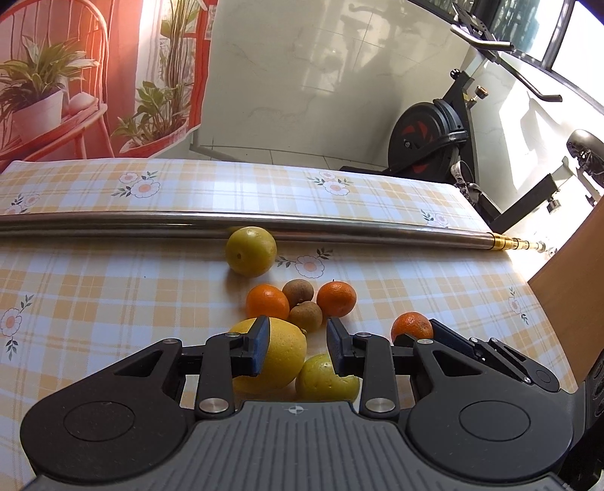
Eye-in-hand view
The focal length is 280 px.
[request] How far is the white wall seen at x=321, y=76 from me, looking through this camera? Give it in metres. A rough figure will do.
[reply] 1.13 metres
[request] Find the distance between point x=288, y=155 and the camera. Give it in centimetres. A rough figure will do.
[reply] 141 centimetres
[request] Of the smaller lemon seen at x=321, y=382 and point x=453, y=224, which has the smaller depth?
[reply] The smaller lemon seen at x=321, y=382
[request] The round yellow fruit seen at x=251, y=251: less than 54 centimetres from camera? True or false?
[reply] True
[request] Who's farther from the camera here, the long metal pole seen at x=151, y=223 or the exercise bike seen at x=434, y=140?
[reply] The exercise bike
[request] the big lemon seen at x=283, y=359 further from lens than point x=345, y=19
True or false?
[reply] False
